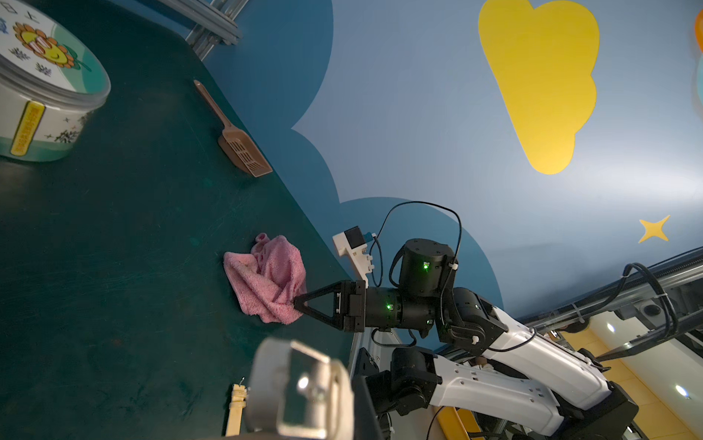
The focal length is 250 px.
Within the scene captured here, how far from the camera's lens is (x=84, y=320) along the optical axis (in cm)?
19.5

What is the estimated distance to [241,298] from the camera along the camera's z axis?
323mm

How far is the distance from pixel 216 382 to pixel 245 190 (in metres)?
0.308

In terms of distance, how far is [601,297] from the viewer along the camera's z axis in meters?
0.608

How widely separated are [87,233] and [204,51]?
508 millimetres

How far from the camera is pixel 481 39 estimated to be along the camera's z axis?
52.0 centimetres

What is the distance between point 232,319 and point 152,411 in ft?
0.389

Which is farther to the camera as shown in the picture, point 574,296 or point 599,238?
point 574,296

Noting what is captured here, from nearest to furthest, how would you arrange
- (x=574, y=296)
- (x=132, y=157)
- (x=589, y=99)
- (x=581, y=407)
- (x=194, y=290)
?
(x=194, y=290), (x=132, y=157), (x=581, y=407), (x=589, y=99), (x=574, y=296)

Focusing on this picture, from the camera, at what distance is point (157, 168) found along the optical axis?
1.088ft

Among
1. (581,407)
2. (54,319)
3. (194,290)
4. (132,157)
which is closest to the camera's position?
(54,319)

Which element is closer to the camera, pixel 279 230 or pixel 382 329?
pixel 382 329

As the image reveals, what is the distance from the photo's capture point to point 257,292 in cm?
33.0

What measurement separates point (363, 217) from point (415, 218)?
0.133 metres

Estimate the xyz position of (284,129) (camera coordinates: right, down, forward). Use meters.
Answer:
(-0.165, -0.204, 0.625)

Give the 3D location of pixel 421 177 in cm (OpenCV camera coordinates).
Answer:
(16.7, -9.3, 61.4)

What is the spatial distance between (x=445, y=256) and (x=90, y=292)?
0.376m

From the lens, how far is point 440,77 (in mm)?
549

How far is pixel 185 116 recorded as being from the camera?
0.435 metres

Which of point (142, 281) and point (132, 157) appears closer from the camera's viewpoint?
point (142, 281)

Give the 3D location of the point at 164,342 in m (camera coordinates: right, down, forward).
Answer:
(-0.186, 0.114, 0.235)

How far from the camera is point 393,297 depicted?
0.358 m

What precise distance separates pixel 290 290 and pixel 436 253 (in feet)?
0.684
